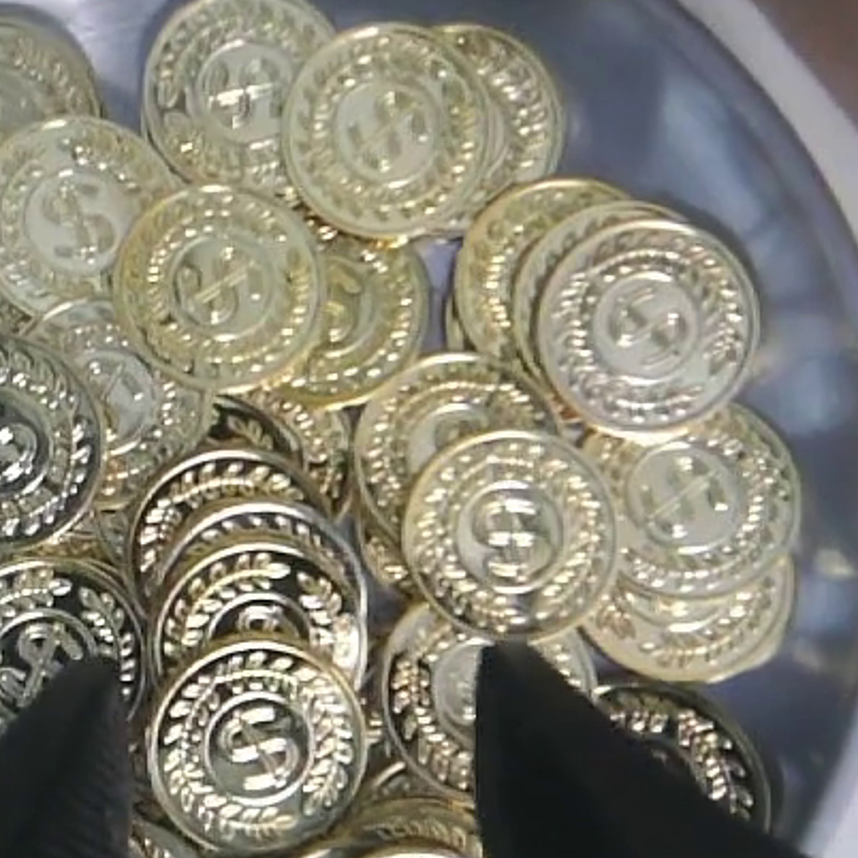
Prompt: width of the gold coin at [387, 107]?
A: 0.3 in B: 0.6 in C: 0.1 in D: 1.3 in
Response: D

Prompt: the depth at the gold coin at [387, 107]?
A: 6.6 in B: 13.6 in C: 27.7 in D: 3.2 in
Response: A

